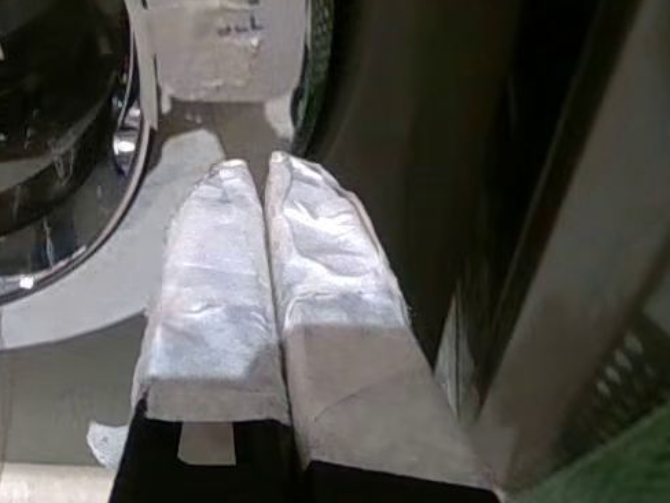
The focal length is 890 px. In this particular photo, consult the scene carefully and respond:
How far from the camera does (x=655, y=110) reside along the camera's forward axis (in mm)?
368

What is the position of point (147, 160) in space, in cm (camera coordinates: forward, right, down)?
(38.3, -8.5, -4.1)

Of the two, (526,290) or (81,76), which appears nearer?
(81,76)

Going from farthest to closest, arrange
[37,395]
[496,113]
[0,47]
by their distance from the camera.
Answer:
[37,395] → [496,113] → [0,47]

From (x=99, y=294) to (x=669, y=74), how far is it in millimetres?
299

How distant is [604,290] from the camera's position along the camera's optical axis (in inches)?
19.40

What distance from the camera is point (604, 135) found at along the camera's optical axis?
0.389m

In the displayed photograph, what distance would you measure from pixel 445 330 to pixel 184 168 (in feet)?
0.916

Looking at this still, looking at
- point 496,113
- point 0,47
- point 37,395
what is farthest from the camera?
point 37,395

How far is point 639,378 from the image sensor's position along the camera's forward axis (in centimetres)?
56.3

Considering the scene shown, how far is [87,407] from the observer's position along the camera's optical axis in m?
0.668

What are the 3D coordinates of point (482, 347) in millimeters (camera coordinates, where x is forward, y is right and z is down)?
(611, 91, 61)

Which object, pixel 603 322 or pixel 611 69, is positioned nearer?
pixel 611 69

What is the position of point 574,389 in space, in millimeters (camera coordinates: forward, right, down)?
(602, 146, 87)

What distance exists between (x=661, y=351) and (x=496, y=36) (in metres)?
0.239

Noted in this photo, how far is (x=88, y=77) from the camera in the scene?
13.50 inches

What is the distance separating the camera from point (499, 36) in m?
0.378

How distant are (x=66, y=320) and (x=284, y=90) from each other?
225 mm

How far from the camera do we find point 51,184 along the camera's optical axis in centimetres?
40.3

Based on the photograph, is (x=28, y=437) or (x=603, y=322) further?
(x=28, y=437)

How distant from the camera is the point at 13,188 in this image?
0.406 metres

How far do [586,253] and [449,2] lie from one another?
0.178 metres

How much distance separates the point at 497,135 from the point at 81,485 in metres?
0.542
